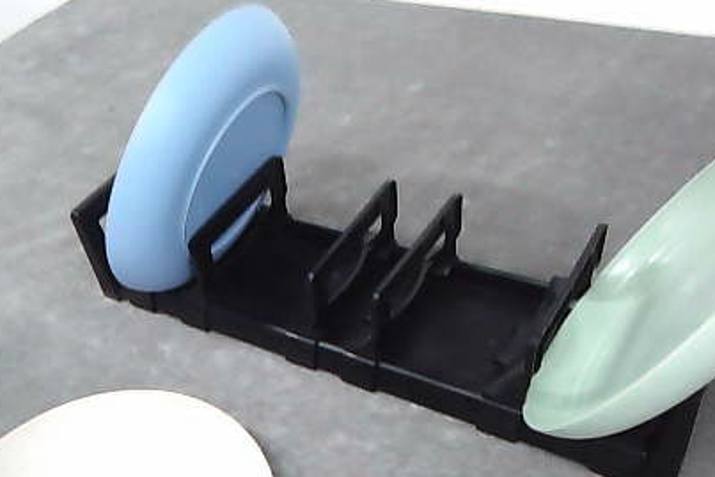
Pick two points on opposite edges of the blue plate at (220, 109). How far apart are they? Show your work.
True span ~ 18.5 cm
Edge pixels: (110, 266), (287, 29)
Apparent span = sqrt((287 - 110)**2 + (266 - 29)**2) = 296 px
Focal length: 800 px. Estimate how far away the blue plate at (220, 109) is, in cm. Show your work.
Depth = focal length * true span / apparent span = 800 * 18.5 / 296 = 50.0 cm
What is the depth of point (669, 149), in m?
0.607
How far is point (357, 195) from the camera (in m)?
0.642
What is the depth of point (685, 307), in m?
0.417
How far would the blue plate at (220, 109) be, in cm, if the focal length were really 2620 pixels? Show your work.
Depth = focal length * true span / apparent span = 2620 * 18.5 / 296 = 163.8 cm
